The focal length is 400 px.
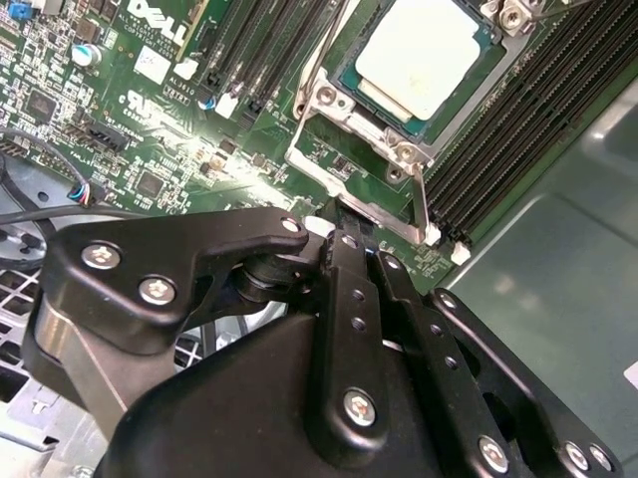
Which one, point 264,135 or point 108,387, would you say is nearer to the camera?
point 108,387

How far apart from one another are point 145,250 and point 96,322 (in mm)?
17

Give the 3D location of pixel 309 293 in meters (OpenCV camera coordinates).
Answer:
(-0.002, 0.016, 0.109)

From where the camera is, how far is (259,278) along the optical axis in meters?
0.109

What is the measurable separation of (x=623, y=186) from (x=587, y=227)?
0.021 meters

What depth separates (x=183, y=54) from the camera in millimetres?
174

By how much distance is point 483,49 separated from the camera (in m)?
0.171

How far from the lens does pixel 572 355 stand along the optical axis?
0.469 ft

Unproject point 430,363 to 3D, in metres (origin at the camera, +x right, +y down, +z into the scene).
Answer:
(0.023, 0.026, 0.082)

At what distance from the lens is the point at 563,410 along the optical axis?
0.299 ft

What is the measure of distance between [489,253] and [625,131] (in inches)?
3.21

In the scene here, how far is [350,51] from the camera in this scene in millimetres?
171

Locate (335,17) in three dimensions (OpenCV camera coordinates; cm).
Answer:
(0.8, -9.4, 16.8)

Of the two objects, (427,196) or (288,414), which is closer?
(288,414)

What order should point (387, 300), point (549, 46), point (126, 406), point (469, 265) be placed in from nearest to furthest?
point (126, 406), point (387, 300), point (549, 46), point (469, 265)

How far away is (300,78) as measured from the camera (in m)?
0.179

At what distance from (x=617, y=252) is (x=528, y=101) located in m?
0.080

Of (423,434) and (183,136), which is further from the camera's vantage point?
(183,136)

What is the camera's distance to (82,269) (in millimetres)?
66

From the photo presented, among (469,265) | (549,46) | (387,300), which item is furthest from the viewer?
(469,265)

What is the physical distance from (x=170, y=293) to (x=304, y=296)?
1.89 inches

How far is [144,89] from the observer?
0.182 meters

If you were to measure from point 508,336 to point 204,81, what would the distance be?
0.171 meters
